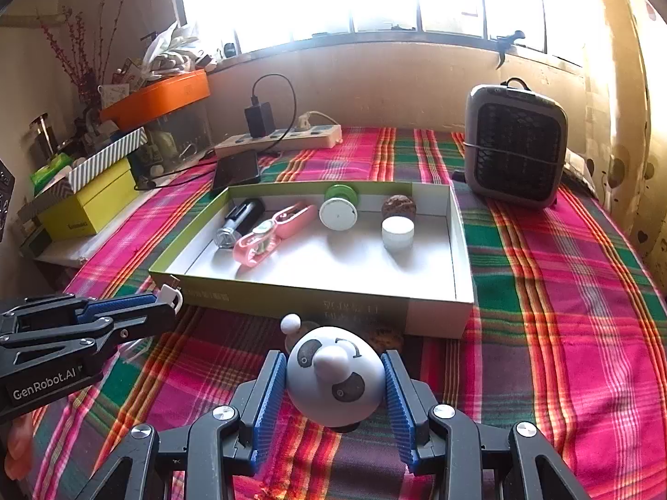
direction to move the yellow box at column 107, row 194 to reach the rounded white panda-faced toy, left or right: right
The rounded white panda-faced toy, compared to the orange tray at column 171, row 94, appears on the right side in the image.
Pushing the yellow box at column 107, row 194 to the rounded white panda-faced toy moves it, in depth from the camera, closer
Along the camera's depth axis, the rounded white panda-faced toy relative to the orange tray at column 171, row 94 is closer.
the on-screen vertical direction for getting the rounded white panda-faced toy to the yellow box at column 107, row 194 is up
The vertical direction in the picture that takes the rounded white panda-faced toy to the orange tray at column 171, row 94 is up.
